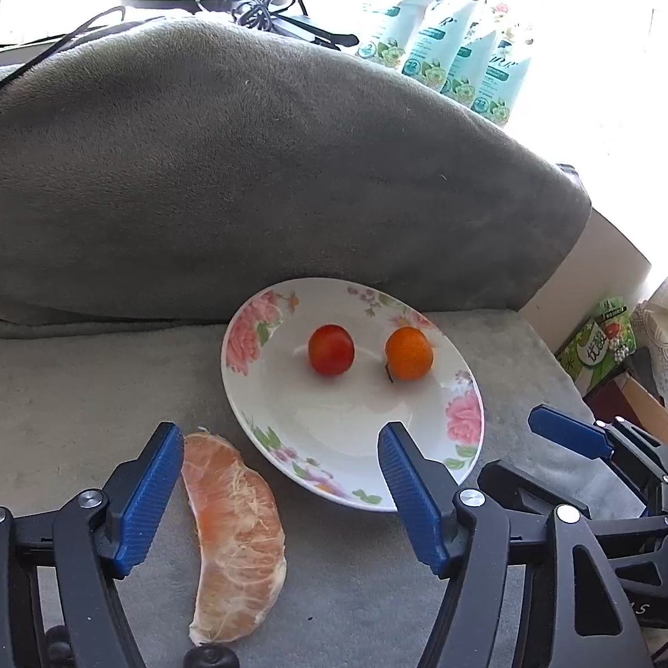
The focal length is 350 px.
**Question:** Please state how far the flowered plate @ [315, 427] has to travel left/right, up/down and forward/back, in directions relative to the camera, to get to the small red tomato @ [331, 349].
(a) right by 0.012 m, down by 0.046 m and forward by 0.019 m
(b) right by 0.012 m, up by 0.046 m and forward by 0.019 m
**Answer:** (b) right by 0.012 m, up by 0.046 m and forward by 0.019 m

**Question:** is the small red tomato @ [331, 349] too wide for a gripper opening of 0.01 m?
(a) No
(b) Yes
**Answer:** (b) Yes

